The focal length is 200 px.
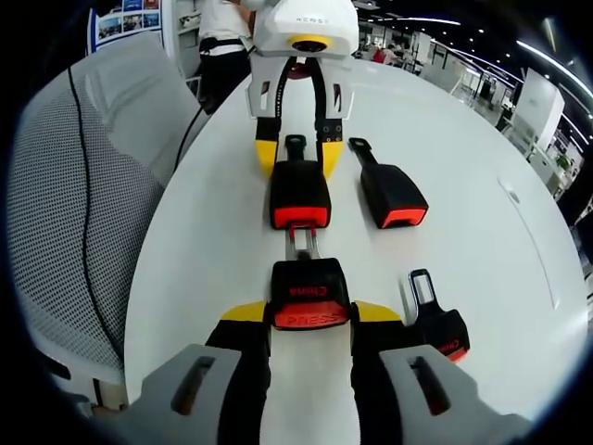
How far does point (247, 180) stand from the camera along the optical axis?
215mm

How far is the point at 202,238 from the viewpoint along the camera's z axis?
6.55 inches

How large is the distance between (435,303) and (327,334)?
0.299 feet

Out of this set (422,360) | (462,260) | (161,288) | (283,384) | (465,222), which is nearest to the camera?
(422,360)

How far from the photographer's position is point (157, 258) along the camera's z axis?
0.150 meters

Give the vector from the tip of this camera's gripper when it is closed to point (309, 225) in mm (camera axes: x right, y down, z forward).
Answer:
(3, -59, 40)

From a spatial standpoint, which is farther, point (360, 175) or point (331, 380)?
point (360, 175)

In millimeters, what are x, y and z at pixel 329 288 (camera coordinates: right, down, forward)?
(17, 41, 116)

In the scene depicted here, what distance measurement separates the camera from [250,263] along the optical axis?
0.508 ft

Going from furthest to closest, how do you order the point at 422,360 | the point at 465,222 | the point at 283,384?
the point at 465,222, the point at 283,384, the point at 422,360

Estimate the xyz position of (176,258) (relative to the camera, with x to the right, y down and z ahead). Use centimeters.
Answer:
(-11.5, 3.3, 15.2)

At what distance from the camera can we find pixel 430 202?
8.11 inches

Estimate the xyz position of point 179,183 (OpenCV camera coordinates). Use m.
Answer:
(-0.156, -0.050, 0.213)

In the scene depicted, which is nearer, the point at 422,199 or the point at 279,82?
the point at 279,82

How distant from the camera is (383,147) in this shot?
0.267 m

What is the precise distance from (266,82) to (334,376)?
0.240 metres

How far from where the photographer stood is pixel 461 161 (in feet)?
0.912

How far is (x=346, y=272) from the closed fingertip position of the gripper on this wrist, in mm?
48

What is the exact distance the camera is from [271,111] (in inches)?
6.17

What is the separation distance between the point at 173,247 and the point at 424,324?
220 millimetres

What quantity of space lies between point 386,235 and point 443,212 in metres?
0.099

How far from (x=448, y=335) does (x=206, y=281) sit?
0.621ft

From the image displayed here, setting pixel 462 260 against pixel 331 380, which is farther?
pixel 462 260

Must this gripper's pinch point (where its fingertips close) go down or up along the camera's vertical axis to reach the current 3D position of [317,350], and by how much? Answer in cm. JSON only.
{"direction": "down", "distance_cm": 2.7}

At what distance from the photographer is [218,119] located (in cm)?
32.4

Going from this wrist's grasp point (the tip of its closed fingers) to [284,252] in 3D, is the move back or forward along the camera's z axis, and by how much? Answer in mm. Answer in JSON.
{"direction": "forward", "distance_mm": 37}

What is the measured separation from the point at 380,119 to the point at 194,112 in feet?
1.215
